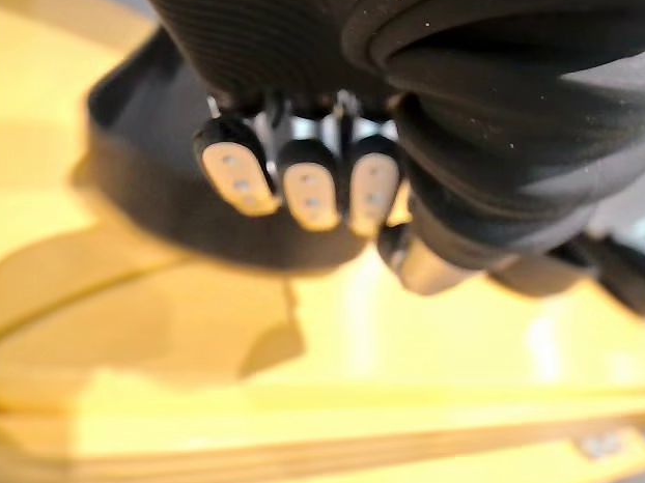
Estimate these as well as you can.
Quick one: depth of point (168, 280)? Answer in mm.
Approx. 113 mm.
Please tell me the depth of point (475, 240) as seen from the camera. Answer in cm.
Approx. 6.1 cm.
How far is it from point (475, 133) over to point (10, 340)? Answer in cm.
Approx. 11.5 cm.
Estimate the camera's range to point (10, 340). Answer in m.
Approx. 0.080 m.
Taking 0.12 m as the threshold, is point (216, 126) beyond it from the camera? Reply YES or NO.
NO.
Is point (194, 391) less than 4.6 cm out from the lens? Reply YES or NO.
NO.
